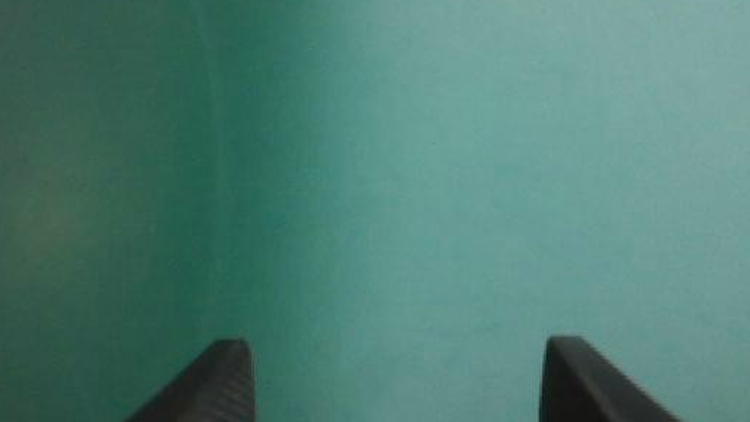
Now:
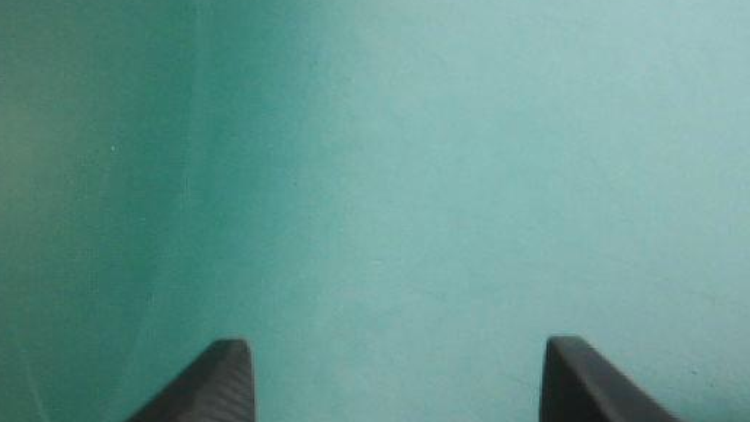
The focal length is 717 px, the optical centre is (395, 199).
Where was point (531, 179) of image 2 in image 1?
[533, 217]
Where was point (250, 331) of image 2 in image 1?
[284, 373]
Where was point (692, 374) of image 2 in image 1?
[694, 391]
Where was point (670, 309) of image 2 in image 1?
[670, 330]
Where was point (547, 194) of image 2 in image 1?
[548, 230]
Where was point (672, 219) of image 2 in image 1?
[668, 245]
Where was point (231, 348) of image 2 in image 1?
on the gripper
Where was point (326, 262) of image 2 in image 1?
[348, 307]
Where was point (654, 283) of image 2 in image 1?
[654, 306]
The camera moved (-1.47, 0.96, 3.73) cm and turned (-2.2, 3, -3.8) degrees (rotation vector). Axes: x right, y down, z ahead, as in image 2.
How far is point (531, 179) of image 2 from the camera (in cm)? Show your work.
In image 1: (533, 217)
Lens distortion: small
With the camera's turn undone = (533, 217) rotated by (2.2, -3, 3.8) degrees = (494, 197)
Parallax in x = 494 - 531 = -37 px
Pixels from centre = 494 - 395 = 99 px
Depth = (focal length * move right - pixels from centre * move ahead) / parallax = (717 * (-1.47) - 99 * 3.73) / (-37) = (-1053.99 - 369.27) / (-37) = -1423.26 / (-37) = 38.5 cm
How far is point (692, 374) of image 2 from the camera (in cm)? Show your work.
In image 1: (694, 391)
Lens distortion: small
With the camera's turn undone = (694, 391) rotated by (2.2, -3, 3.8) degrees = (636, 376)
Parallax in x = 636 - 692 = -56 px
Pixels from centre = 636 - 395 = 241 px
Depth = (focal length * move right - pixels from centre * move ahead) / parallax = (717 * (-1.47) - 241 * 3.73) / (-56) = (-1053.99 - 898.93) / (-56) = -1952.92 / (-56) = 34.9 cm
